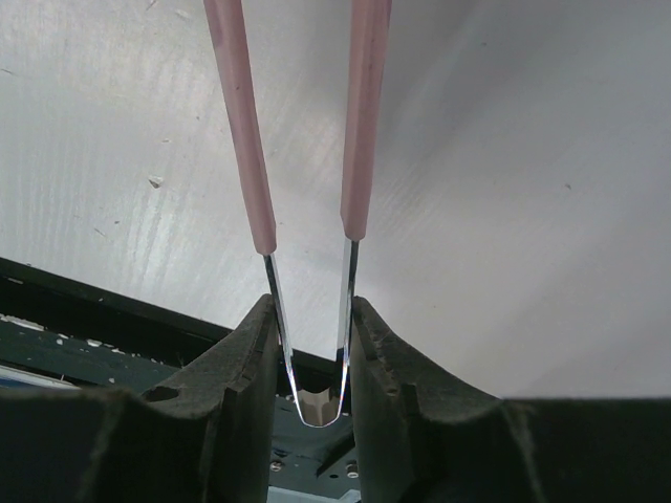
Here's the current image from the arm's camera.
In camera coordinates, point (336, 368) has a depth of 245 millimeters.
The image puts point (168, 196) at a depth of 172 millimeters.
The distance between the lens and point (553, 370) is 252 millimeters.
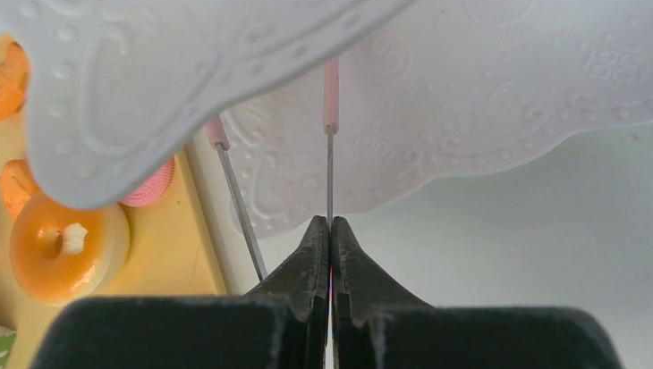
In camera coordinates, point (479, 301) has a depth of 167 millimeters.
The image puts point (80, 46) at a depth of 68 millimeters.
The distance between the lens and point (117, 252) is 209 millimeters.
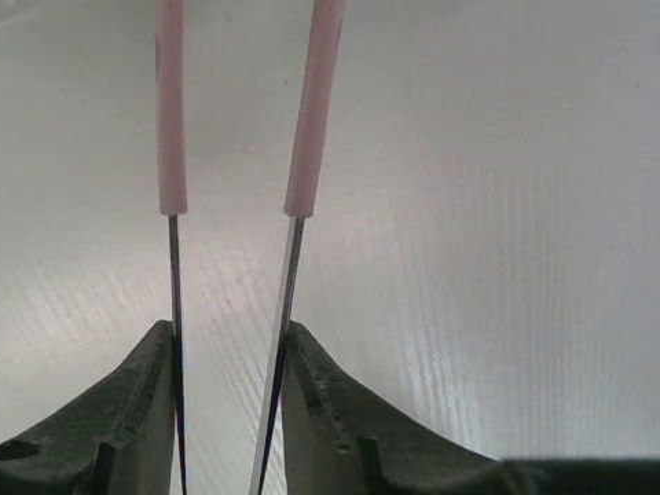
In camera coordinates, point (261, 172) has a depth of 201 millimeters.
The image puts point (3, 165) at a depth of 182 millimeters.
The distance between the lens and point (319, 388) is 99 millimeters.
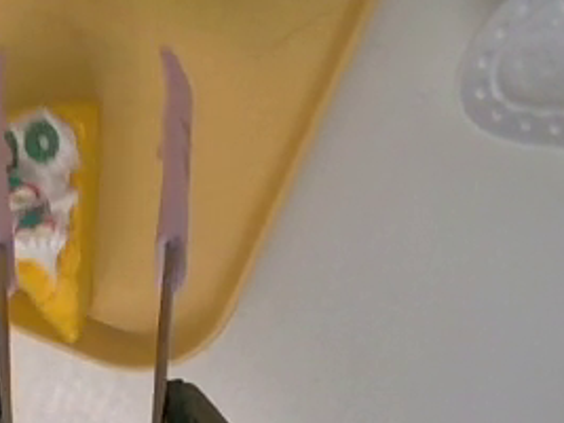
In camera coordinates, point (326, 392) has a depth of 318 millimeters.
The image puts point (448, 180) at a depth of 302 millimeters.
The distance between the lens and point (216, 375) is 315 millimeters.
